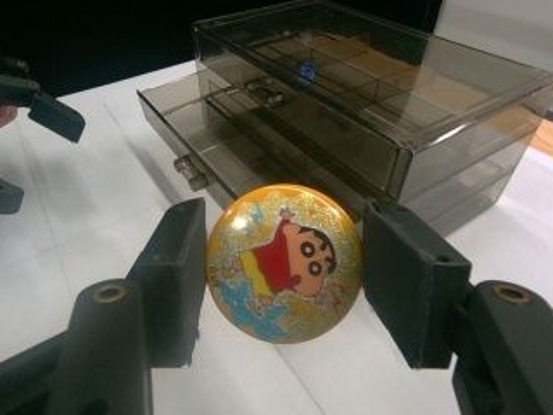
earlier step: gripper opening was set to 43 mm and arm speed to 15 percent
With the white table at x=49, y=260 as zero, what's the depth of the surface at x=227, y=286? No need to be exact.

Around -167 millimetres.

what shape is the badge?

round

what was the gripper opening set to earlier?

43 mm

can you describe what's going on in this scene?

a dark gripper has its fingers on either side of a shiny badge with a cartoon kid in a red top and yellow shorts. behind it, a smoky see-through drawer box sits on a white table with its lower drawer pulled open. part of another dark gripper or tool pokes in at the left edge.

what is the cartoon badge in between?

the two dark gripper fingers

